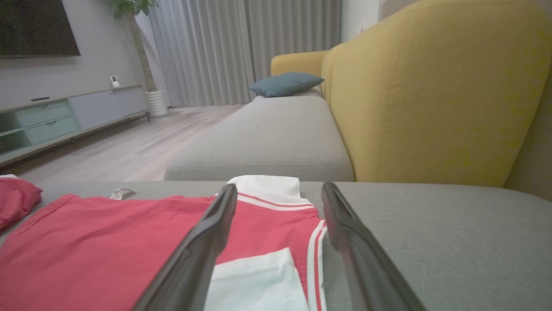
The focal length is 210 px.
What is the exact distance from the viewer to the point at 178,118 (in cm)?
301.2

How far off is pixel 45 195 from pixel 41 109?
2069 millimetres

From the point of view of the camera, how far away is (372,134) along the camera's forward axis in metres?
0.478

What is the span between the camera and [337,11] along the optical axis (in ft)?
9.868

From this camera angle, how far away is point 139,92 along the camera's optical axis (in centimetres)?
276.0

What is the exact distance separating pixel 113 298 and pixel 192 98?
4.197 m

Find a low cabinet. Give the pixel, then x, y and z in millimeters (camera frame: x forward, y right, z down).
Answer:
(64, 114), at (1882, -1955, -543)

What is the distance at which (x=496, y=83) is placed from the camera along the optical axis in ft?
1.175

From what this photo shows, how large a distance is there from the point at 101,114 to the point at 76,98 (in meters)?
0.273

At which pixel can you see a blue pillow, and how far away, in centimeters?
[287, 83], 159.7 centimeters

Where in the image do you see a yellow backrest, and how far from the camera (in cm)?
[431,86], 38.0 cm

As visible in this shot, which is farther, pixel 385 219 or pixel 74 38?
pixel 74 38

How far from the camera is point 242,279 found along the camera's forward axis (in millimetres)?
196

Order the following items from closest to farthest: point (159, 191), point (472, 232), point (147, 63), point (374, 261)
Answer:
point (374, 261) < point (472, 232) < point (159, 191) < point (147, 63)

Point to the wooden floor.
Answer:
(129,147)

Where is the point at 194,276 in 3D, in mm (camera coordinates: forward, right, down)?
(64, -25, 32)

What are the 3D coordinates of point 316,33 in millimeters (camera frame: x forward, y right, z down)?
(3171, 615, -2100)

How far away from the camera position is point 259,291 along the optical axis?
0.187m

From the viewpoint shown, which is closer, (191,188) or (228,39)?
(191,188)

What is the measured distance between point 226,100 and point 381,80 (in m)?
3.720

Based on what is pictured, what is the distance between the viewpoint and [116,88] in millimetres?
2411
